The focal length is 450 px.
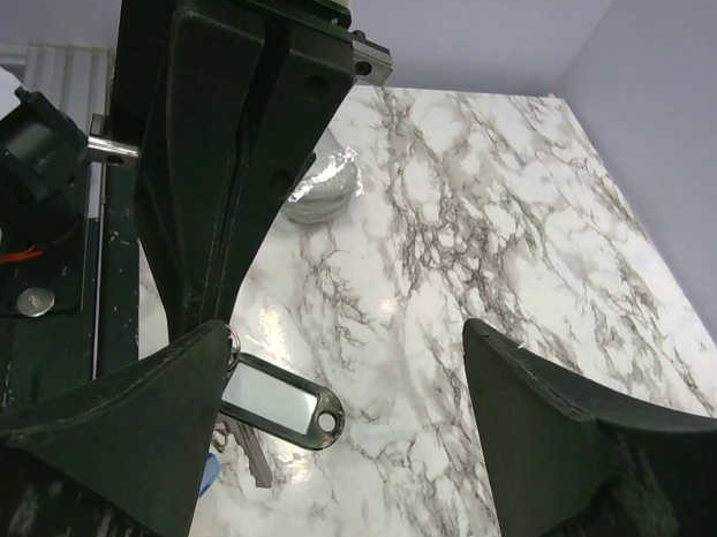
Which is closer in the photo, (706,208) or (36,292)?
(36,292)

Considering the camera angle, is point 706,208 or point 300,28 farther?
point 706,208

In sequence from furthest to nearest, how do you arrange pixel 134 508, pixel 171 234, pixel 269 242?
pixel 269 242 → pixel 171 234 → pixel 134 508

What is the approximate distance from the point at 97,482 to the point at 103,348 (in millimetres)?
395

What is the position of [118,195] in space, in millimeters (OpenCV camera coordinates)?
(-270, -82, 508)

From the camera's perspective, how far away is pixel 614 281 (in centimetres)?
61.4

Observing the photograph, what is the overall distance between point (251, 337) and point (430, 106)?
1.552 feet

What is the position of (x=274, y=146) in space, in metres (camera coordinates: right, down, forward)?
(-0.025, -0.037, 0.138)

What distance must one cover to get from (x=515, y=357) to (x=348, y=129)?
1.917ft

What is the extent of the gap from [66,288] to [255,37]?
1.352ft

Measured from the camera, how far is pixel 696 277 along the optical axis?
631 mm

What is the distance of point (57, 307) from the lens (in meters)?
0.420

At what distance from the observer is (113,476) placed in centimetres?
8.1

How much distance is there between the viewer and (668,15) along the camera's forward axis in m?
0.644

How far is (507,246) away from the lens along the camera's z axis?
1.972 feet

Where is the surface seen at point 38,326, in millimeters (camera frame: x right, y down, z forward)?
(-291, 53, 410)

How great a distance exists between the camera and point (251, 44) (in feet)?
0.377

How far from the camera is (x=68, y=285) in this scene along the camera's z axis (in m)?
0.432

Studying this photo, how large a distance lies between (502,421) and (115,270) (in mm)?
454

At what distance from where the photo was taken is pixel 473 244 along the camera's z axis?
58.7 centimetres

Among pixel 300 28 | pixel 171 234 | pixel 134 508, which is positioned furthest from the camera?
pixel 171 234

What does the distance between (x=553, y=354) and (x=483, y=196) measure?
0.778 ft

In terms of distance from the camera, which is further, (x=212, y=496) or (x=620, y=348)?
(x=620, y=348)
